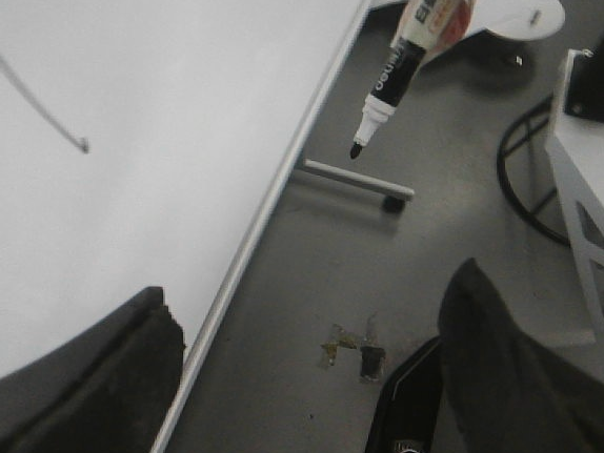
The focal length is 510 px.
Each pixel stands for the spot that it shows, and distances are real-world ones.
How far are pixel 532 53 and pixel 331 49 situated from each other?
4.136ft

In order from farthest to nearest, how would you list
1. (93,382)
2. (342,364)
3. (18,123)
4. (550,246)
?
(550,246)
(342,364)
(18,123)
(93,382)

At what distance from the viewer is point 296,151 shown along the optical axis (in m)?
0.550

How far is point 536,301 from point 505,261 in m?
0.115

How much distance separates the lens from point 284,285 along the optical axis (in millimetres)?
1233

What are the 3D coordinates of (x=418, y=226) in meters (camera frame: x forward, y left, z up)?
(1.320, -0.299, 0.000)

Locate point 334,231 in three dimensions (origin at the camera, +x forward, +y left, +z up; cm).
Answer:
(130.7, -8.2, -1.3)

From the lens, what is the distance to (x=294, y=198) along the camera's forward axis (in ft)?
4.450

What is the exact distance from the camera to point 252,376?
113.1cm

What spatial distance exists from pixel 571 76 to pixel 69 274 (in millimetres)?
467

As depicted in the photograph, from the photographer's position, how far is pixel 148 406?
93mm

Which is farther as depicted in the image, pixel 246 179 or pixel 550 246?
pixel 550 246

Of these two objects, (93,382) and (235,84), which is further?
(235,84)

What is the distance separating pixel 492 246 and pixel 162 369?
4.240 feet

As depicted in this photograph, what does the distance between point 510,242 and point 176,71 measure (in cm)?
108.5

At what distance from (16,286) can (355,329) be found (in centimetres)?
92.3

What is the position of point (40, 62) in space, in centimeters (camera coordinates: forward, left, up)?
(34.0, 17.1, 10.7)

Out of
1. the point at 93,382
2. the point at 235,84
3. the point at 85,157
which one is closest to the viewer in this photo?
the point at 93,382

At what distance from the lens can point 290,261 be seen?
4.152 ft

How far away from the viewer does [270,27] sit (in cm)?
51.6

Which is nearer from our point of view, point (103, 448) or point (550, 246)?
point (103, 448)

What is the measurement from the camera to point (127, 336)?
87mm

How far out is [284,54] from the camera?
0.534 metres
